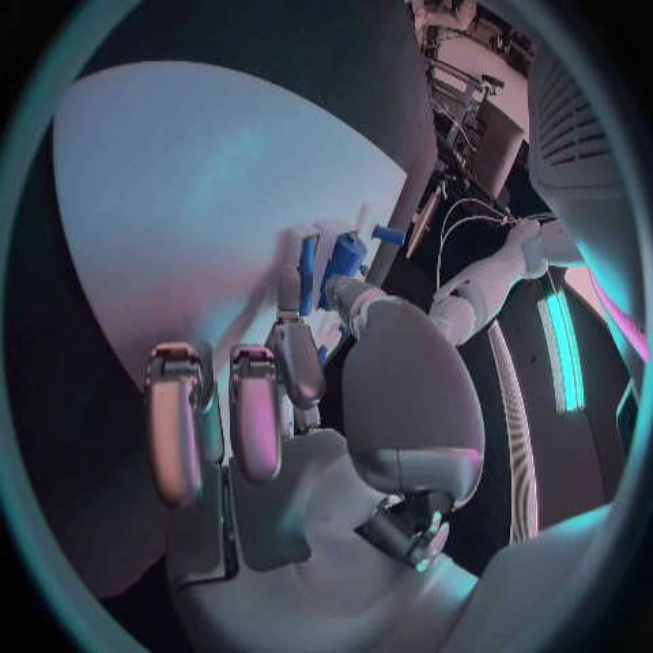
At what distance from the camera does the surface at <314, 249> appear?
0.128m

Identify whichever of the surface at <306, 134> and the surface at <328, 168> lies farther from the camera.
the surface at <328, 168>

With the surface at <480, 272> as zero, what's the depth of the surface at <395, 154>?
-0.119m

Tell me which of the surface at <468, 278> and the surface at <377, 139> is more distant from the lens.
the surface at <468, 278>

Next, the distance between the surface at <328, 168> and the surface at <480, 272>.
0.394m

